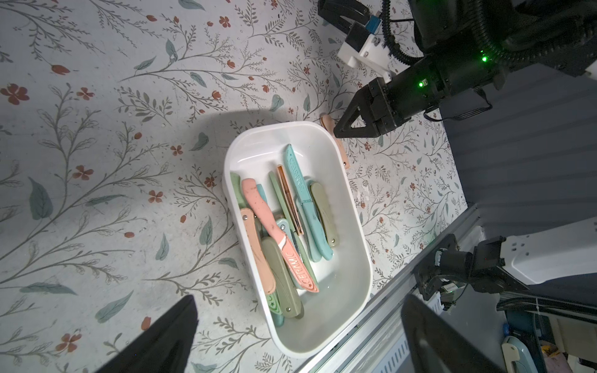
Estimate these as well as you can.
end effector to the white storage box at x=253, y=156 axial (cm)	21
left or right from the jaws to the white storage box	left
